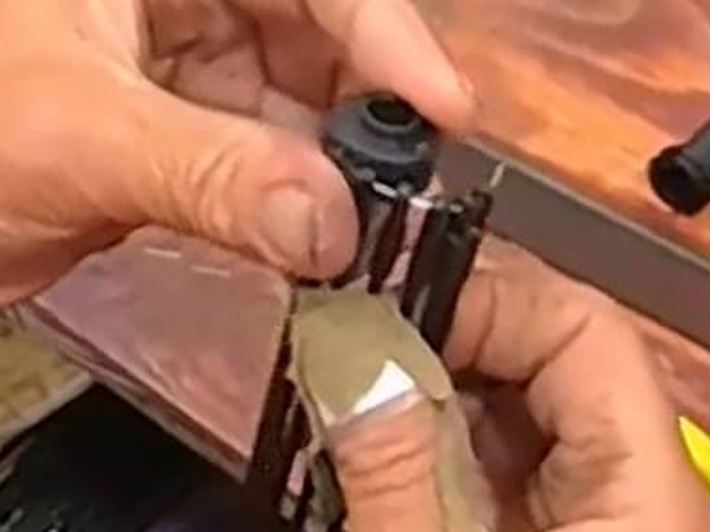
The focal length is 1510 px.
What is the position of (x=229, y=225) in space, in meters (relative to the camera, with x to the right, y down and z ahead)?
(-0.022, -0.007, 0.261)

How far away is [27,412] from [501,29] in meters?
0.716

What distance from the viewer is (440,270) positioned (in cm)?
26.3

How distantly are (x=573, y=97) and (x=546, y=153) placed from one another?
0.091 ft

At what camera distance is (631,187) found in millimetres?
542

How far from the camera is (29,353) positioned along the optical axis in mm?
1177

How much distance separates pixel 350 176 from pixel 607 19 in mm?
348

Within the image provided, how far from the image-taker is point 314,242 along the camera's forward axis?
0.247m

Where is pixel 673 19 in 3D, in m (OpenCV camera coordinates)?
(0.121, -0.094, 0.574)

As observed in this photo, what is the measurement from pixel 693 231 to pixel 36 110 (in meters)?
0.321

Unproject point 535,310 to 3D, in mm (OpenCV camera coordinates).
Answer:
(33, 8, 273)

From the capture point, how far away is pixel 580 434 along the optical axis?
0.267m

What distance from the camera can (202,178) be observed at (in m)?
0.261

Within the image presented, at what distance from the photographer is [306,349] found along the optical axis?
0.265 meters

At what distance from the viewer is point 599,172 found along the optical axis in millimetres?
545

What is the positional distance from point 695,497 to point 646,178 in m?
0.296

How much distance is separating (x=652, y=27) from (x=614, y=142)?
0.054 m

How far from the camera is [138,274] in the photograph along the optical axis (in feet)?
1.732
